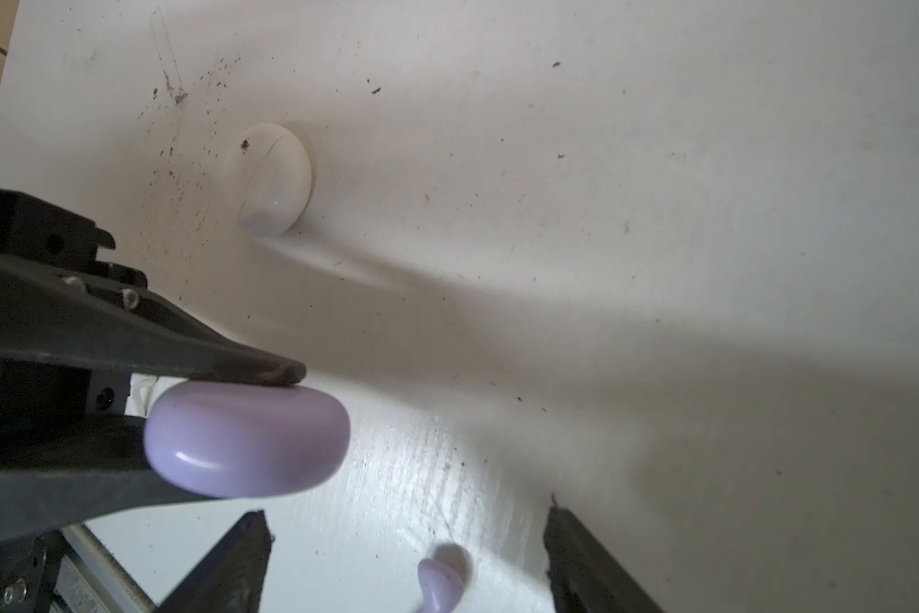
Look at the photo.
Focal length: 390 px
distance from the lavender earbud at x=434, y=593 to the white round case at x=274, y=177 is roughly 16.3 centimetres
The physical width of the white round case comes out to 4.0 centimetres.
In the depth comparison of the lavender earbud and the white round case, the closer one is the lavender earbud.
